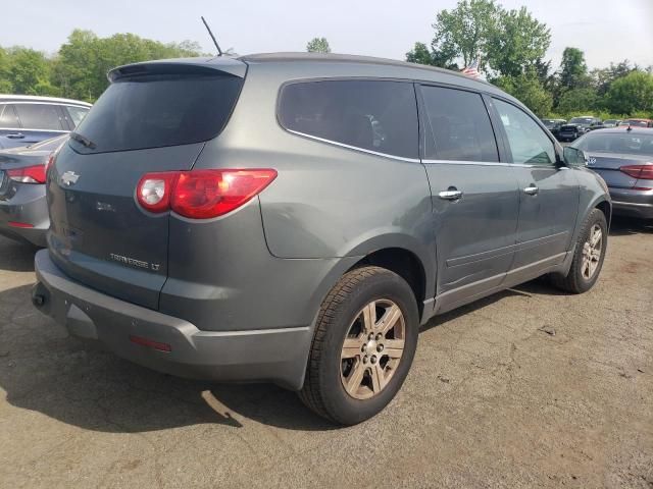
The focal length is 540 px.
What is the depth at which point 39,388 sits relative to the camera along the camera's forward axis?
2.92 meters

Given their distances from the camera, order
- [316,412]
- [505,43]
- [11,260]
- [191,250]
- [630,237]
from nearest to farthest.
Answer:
[191,250], [316,412], [11,260], [630,237], [505,43]

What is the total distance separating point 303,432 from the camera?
264 cm

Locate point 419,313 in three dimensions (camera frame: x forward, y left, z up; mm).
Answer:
(3078, -534, -394)

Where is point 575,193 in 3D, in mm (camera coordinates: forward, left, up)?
(4402, -2040, 421)

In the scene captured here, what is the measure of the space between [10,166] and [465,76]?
12.8 ft

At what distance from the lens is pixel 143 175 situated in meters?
2.25

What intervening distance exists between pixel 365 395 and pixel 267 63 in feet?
5.51

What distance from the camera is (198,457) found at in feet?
7.89

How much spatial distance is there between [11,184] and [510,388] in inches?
173

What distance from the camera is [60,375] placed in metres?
3.06

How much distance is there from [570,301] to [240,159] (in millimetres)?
3649

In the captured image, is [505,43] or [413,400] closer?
[413,400]

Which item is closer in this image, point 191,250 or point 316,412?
point 191,250

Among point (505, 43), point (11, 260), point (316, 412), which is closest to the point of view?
point (316, 412)

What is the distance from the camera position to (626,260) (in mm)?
6234

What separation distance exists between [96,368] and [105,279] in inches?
40.2

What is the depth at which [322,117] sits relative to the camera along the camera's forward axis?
2523 millimetres

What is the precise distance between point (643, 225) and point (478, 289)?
6.41m

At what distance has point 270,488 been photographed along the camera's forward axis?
2234 mm

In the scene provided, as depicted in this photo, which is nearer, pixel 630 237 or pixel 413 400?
pixel 413 400

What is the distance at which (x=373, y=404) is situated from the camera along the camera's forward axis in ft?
8.98

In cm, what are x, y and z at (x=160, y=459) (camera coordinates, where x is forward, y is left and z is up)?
(238, 73, -95)
